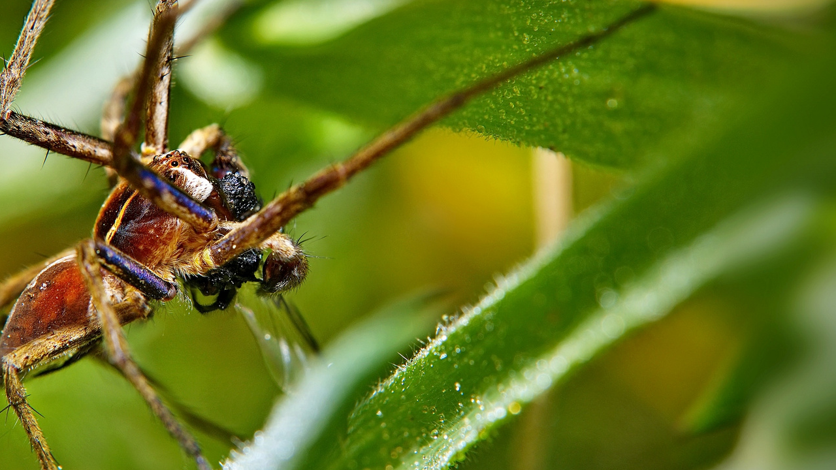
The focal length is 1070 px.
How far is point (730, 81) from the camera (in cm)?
4.9
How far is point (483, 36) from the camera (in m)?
0.051
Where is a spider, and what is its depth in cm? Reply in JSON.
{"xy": [162, 209], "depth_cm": 5.7}
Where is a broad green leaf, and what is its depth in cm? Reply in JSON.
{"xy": [543, 98], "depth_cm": 4.9}
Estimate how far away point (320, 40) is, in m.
0.060
